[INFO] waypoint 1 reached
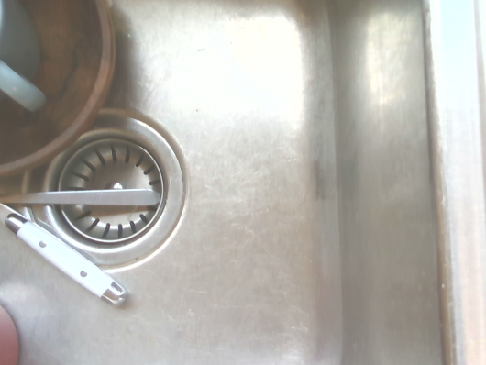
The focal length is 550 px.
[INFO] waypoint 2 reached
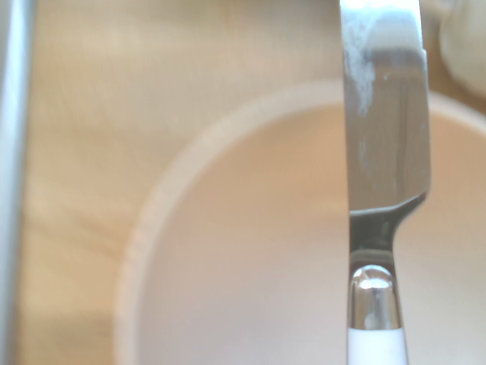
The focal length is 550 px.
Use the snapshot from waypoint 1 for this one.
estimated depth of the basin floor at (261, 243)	40.1cm.
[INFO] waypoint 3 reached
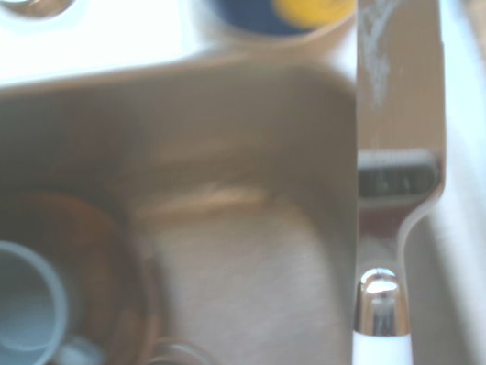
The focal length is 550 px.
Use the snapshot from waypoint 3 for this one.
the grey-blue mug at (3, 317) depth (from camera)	43.0cm.
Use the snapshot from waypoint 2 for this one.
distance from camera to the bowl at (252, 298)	28.3cm.
